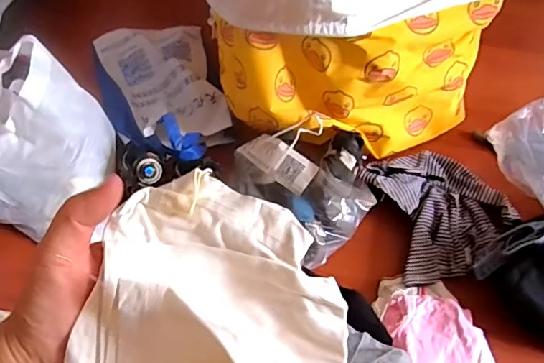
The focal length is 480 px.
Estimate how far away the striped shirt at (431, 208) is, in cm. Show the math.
Edge pixels: (417, 152), (466, 275)
Real size ≈ 24.5 cm
Size in the image = √((466 − 417)² + (275 − 152)²) = 132 px
Distance = focal length × real size / size in the image = 480 × 24.5 / 132 = 89.1 cm
